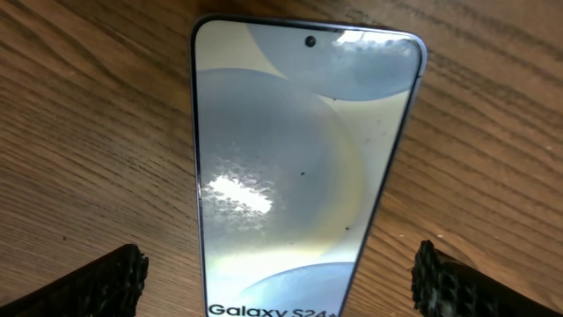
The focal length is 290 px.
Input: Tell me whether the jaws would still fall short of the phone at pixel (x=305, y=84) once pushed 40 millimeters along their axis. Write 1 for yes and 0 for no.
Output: 0
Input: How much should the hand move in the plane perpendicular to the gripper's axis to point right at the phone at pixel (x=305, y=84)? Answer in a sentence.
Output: The sideways and vertical offset from the gripper's axis to the phone at pixel (x=305, y=84) is 9 millimeters to the right and 52 millimeters up.
